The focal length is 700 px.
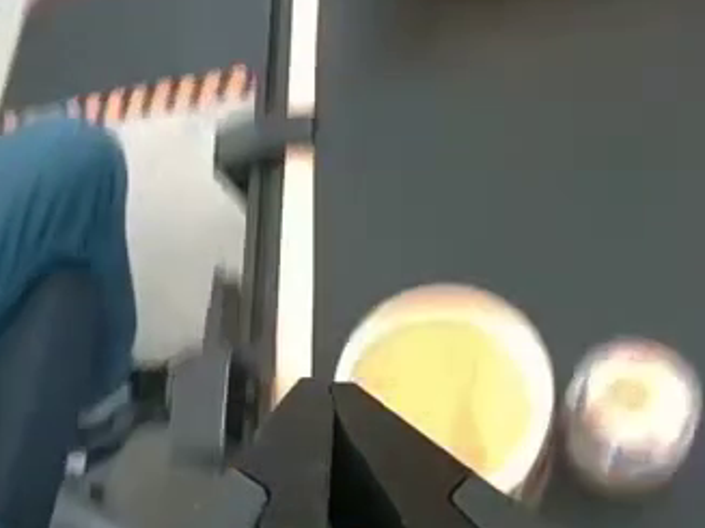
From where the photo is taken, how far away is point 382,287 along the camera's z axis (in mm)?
330

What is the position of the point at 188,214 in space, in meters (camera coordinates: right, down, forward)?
(-0.324, -0.098, 1.350)

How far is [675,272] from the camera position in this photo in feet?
0.99

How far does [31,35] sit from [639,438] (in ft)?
6.19

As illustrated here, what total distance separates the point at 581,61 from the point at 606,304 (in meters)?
0.13

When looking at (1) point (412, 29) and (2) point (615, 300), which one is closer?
(2) point (615, 300)

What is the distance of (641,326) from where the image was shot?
297 millimetres

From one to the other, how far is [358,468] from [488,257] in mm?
252

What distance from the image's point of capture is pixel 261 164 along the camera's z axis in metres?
0.38

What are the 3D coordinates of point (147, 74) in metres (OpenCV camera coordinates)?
(-0.468, -0.432, 1.554)

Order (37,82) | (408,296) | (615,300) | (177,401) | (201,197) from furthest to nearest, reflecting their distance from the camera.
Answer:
(37,82) → (201,197) → (408,296) → (615,300) → (177,401)

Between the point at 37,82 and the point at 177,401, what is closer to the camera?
the point at 177,401

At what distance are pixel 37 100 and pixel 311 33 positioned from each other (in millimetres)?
1448

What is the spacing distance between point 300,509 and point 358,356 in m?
0.14

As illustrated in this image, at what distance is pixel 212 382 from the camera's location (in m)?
0.27

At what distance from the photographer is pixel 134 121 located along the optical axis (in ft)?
4.91

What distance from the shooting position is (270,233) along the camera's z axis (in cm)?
35.8

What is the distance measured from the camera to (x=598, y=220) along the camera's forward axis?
1.048ft

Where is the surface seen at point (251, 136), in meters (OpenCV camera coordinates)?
(-0.056, -0.069, 0.379)

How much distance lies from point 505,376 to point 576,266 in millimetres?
139

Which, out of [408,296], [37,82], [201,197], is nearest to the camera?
[408,296]

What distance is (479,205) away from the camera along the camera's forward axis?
336mm

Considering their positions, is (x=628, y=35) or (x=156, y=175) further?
(x=156, y=175)
